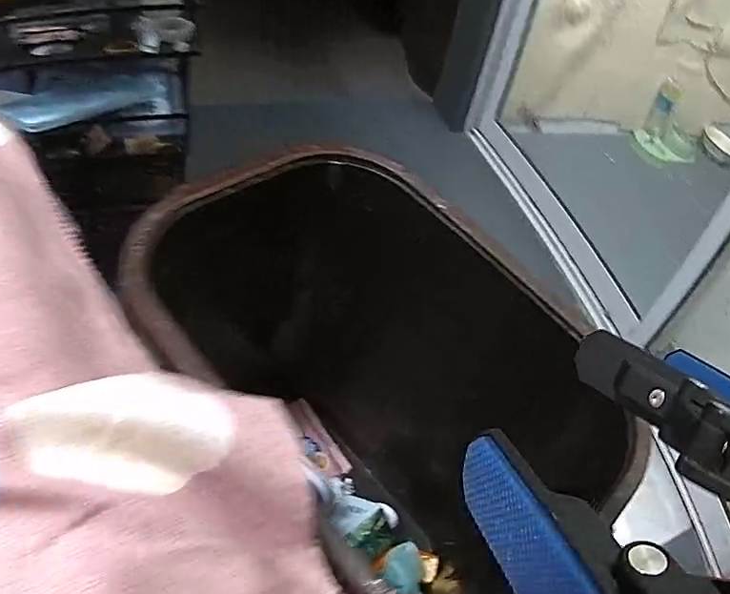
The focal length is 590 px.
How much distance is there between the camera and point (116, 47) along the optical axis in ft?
1.796

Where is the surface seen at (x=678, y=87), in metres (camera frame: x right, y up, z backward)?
(1.186, 0.723, -1.828)

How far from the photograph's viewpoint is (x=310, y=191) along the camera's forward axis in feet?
1.324

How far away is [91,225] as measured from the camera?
70.3cm

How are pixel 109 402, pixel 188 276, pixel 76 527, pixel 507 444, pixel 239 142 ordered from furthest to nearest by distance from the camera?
pixel 239 142 > pixel 188 276 > pixel 109 402 > pixel 76 527 > pixel 507 444

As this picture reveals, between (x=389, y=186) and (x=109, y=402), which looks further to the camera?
(x=389, y=186)

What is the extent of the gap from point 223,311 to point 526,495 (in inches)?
14.02

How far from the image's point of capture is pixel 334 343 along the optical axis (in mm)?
523

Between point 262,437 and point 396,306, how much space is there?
0.265 metres

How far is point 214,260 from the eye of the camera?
0.381 metres

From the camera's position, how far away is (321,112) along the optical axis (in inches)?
65.13

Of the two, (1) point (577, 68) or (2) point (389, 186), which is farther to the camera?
(1) point (577, 68)

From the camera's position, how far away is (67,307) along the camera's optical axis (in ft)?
0.776

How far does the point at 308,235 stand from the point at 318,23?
6.500 feet

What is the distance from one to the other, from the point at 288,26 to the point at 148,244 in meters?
2.023

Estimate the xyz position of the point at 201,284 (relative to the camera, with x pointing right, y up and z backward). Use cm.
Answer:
(-11.0, 0.8, -38.4)

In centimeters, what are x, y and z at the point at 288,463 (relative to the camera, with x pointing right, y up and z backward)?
(-2.4, -5.6, -19.0)

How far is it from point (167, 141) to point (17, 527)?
612mm

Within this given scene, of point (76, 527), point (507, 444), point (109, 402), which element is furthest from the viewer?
point (109, 402)

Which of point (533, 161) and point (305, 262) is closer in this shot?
point (305, 262)

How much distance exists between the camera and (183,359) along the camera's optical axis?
264 millimetres

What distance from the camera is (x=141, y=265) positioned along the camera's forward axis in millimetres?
292

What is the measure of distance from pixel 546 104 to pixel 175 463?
1741mm
